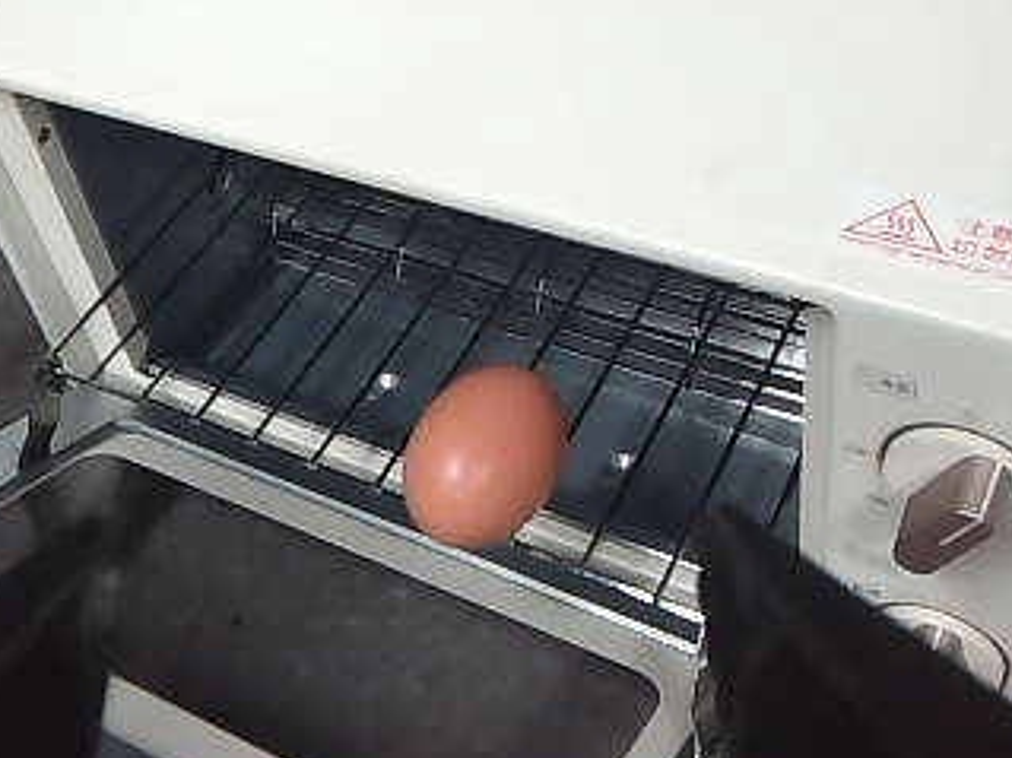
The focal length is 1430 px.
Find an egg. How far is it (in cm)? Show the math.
Position in the image: (483, 455)
Edges: (416, 524), (553, 387)
Size in pixels = sqrt((553 - 416)^2 + (524 - 387)^2) = 194 px
Real size ≈ 5.9 cm
Distance from the camera = focal length * real size / size in pixels = 1430 * 5.9 / 194 = 43.5 cm
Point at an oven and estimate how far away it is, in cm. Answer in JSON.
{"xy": [785, 131], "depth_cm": 35.9}
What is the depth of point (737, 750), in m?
0.110
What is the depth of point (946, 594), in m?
0.365
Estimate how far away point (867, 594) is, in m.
0.384
